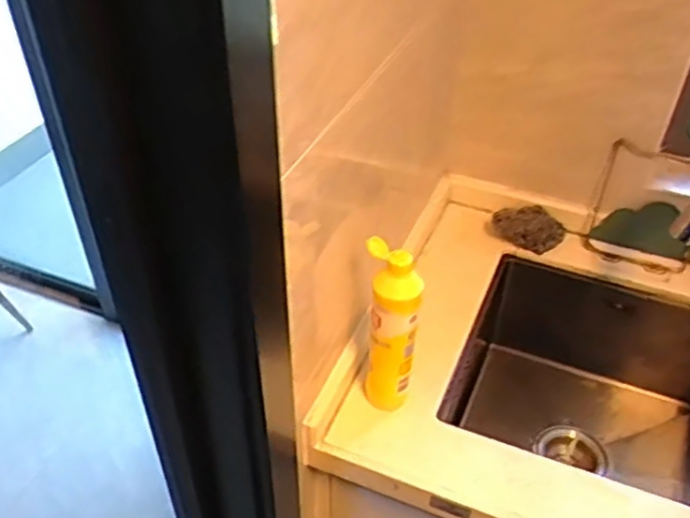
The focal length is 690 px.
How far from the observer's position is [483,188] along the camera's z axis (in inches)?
47.19

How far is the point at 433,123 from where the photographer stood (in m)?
1.160

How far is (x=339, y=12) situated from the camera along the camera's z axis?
105.3cm

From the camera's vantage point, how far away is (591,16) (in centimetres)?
96.7

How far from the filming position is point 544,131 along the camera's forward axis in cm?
113.1

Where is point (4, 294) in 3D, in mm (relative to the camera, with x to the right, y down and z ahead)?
(-991, 104, 1997)

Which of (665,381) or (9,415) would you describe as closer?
(665,381)

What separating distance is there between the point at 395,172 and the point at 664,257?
0.463m

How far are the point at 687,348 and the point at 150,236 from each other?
37.35 inches

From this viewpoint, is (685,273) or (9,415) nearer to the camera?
(685,273)

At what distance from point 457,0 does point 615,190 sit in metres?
0.374

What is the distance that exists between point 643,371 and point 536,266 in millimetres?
286

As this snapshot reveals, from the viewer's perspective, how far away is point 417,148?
1.210 m

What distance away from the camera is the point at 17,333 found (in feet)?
6.620

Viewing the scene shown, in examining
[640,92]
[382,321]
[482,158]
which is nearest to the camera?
[382,321]

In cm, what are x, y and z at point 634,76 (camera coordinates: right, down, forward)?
(42.0, -26.4, 102.6)

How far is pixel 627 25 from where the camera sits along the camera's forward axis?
3.163 ft

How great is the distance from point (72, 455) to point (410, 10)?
1.312 meters

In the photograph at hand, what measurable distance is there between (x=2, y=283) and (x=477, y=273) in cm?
144.6

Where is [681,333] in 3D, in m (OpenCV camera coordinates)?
(0.540, 0.121, 1.118)

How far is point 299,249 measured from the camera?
827 millimetres

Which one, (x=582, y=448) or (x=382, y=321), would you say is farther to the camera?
(x=582, y=448)

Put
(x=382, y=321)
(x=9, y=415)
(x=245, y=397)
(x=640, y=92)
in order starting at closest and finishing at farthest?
(x=245, y=397) → (x=382, y=321) → (x=640, y=92) → (x=9, y=415)
